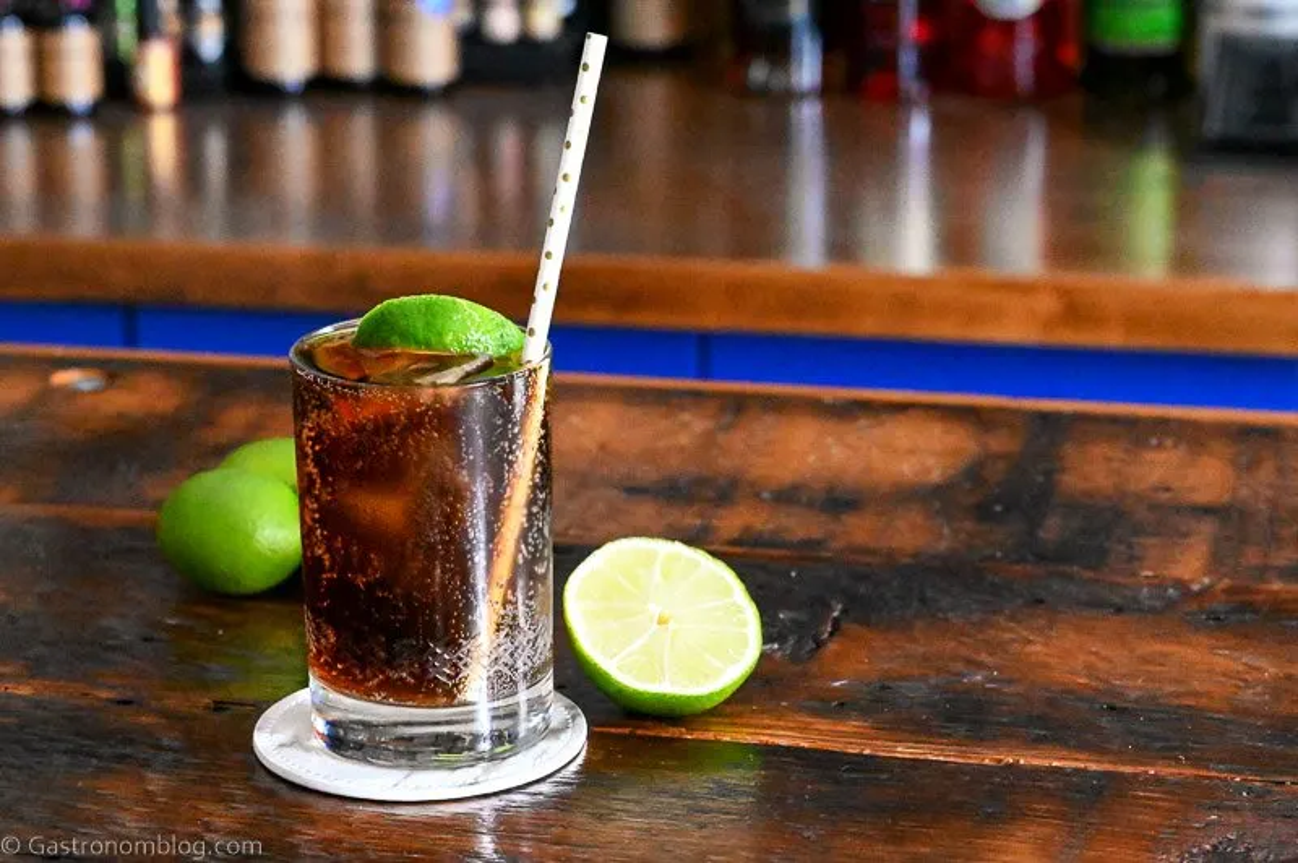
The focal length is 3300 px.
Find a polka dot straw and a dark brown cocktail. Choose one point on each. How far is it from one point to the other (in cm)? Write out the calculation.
Polka dot straw: pixel (565, 195), depth ≈ 94.1 cm
Dark brown cocktail: pixel (425, 550), depth ≈ 93.9 cm
Difference in the image plane ≈ 10.9 cm
Depth difference = 94.1 - 93.9 = 0.2 cm
Distance = sqrt(difference in the image plane^2 + depth difference^2) = sqrt(10.9^2 + 0.2^2) = 10.9 cm
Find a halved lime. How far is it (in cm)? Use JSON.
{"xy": [661, 626], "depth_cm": 100.2}
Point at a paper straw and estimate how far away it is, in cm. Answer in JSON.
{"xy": [536, 354], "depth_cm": 94.9}
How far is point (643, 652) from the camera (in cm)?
99.1
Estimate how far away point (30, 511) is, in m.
1.17
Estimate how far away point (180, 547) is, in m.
1.07
